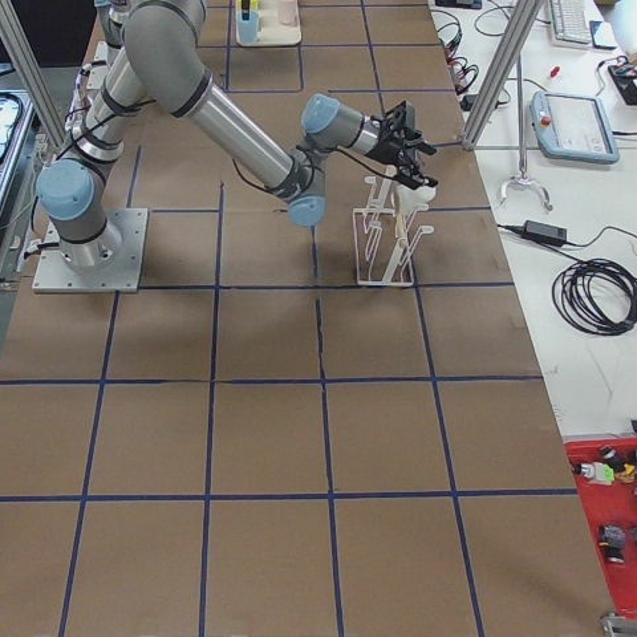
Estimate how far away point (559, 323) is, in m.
1.214
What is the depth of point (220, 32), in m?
1.699
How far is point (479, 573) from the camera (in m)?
0.875
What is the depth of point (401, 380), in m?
1.059
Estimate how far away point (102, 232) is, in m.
1.133
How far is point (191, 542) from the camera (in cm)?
90.7
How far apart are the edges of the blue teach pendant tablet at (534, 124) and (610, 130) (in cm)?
23.3
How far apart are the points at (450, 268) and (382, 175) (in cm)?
28.4
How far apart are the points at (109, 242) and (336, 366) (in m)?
0.607
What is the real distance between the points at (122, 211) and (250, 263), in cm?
37.0
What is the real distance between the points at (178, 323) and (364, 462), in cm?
51.0
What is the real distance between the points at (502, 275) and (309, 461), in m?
0.655
